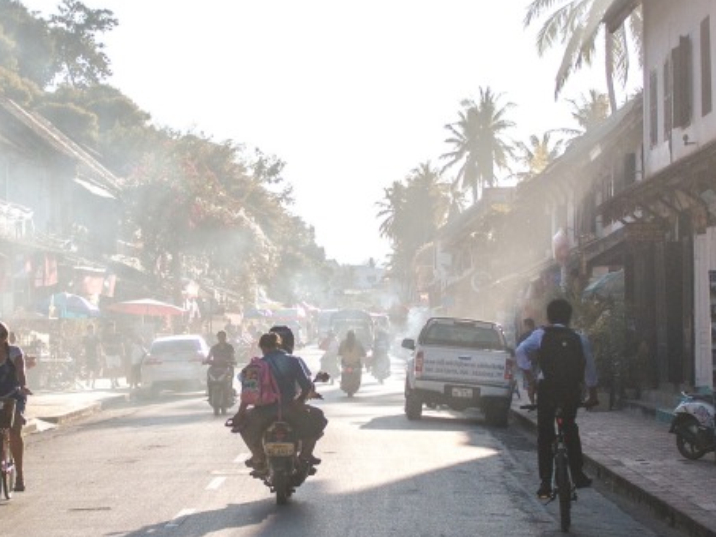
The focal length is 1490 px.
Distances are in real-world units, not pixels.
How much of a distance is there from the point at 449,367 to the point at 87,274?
2471 centimetres

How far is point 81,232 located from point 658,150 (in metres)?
31.3

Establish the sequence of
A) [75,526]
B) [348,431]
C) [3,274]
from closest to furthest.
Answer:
[75,526] < [348,431] < [3,274]

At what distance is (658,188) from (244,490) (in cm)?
1015

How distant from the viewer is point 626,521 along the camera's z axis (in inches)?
548

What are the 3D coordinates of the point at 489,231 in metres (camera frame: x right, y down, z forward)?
(6.62, -1.88, 76.05)

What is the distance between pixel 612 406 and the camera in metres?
30.5

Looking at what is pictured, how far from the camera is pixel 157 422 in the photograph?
28.8 m

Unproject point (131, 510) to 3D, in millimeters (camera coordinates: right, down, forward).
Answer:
(-2174, 2335, 14243)

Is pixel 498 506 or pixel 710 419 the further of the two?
pixel 710 419

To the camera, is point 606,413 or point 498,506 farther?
point 606,413

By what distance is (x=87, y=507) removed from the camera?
14631 millimetres

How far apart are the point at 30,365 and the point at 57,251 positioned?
2818cm

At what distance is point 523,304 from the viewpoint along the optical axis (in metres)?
58.0

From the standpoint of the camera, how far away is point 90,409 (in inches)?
1319

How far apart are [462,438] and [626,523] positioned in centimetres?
1077

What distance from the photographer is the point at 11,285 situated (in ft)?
130

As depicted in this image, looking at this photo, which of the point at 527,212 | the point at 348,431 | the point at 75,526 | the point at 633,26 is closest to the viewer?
the point at 75,526

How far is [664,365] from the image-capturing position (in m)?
31.2

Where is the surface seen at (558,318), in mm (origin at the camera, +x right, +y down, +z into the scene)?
(1797, 448, 13499)

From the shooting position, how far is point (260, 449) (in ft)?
50.1

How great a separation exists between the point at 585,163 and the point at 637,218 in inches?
741
